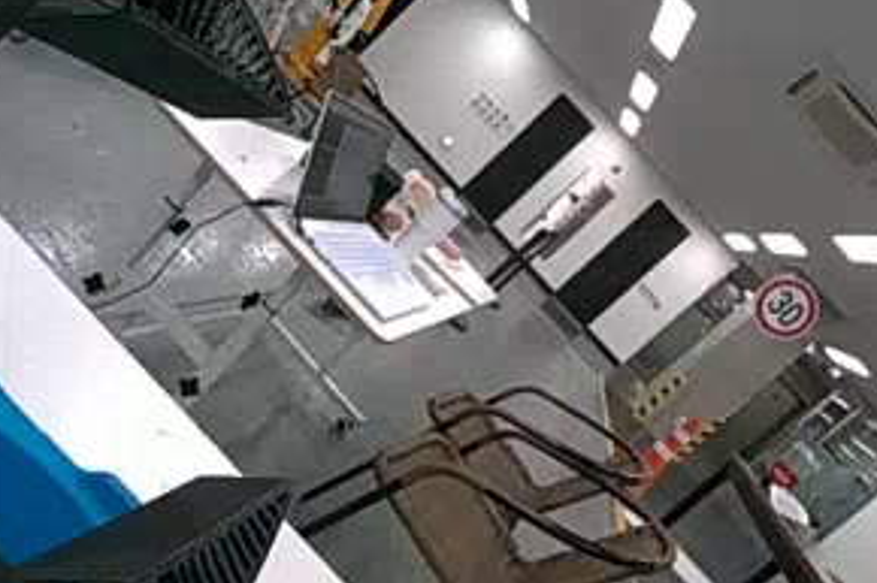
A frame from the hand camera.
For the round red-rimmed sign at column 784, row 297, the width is 436 mm.
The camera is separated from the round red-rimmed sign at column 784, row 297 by 4727 mm.
